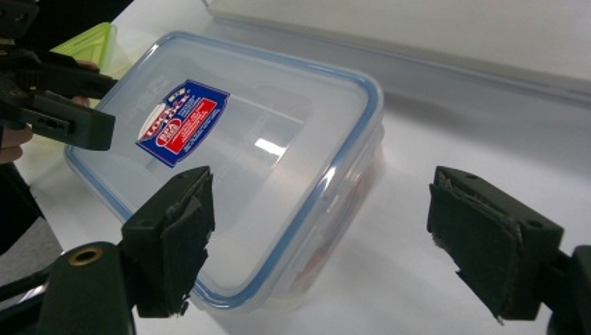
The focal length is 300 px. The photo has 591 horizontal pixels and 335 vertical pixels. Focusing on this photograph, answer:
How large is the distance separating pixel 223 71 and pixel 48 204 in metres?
0.25

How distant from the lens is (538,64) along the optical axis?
6.87 inches

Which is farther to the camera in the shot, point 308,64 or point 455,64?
point 455,64

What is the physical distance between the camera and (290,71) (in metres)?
0.16

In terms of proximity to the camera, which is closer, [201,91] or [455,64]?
[201,91]

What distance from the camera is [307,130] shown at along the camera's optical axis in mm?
139

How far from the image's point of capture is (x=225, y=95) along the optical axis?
0.17 metres

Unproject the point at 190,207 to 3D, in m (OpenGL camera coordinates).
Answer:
(-0.027, -0.010, -0.079)

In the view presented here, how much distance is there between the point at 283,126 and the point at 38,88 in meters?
0.20

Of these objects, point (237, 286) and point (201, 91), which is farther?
point (201, 91)

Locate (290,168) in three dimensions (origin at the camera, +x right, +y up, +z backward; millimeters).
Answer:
(-2, 0, -131)

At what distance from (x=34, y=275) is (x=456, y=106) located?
1572mm

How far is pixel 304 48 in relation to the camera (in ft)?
0.89

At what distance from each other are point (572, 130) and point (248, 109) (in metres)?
0.17

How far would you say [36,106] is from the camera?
16.7 cm

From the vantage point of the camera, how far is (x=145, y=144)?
173mm

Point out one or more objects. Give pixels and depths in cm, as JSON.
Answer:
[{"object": "container", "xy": [237, 168], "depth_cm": 14.0}]

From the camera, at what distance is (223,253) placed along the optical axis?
0.12m
